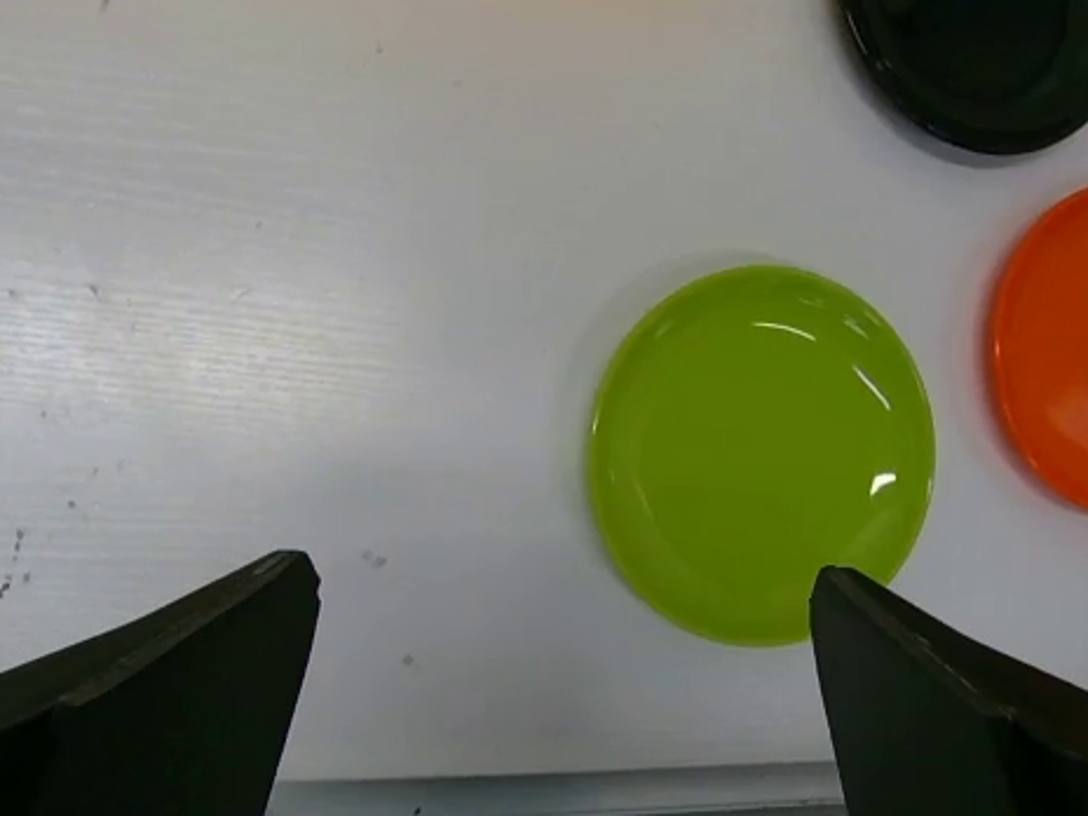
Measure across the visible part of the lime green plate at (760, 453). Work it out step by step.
Physical size ≈ 15.0 cm
Edge pixels: (612, 552), (906, 350)
Size in pixels = sqrt((906 - 612)^2 + (552 - 350)^2) = 357 px
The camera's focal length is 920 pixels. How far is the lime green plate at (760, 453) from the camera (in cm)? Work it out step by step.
Depth = focal length * physical size / size in pixels = 920 * 15.0 / 357 = 38.7 cm
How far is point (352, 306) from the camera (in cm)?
33.2
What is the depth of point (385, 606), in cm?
34.1
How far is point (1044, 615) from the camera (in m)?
0.421
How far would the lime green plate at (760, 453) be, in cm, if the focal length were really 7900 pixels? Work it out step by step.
Depth = focal length * physical size / size in pixels = 7900 * 15.0 / 357 = 331.9 cm
